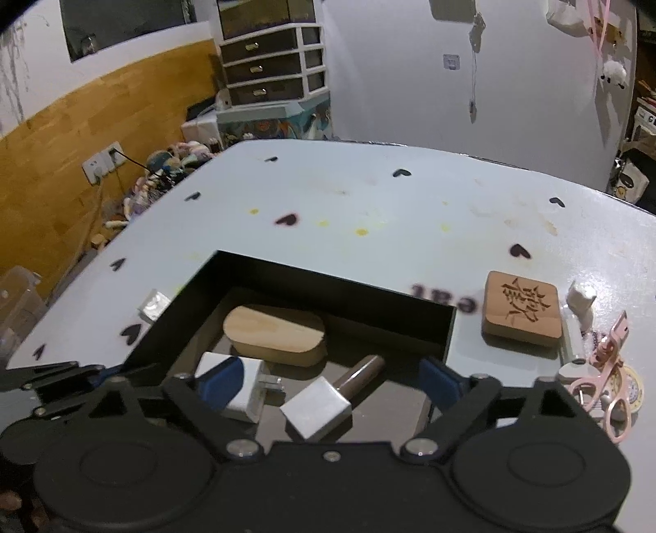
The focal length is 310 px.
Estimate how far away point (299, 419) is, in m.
0.187
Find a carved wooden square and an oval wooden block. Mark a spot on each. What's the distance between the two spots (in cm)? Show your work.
Carved wooden square: at (521, 314), depth ≈ 22.5 cm
Oval wooden block: at (275, 336), depth ≈ 23.1 cm
Gap across the image ≈ 20.6 cm
Depth gap = 23.1 − 22.5 = 0.6 cm
Straight-line distance = √(gap across the image² + depth gap²) = √(20.6² + 0.6²) = 20.6 cm
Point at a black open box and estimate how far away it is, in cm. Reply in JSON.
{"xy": [336, 283], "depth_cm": 21.2}
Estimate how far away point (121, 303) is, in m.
0.312
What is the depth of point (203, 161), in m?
0.919
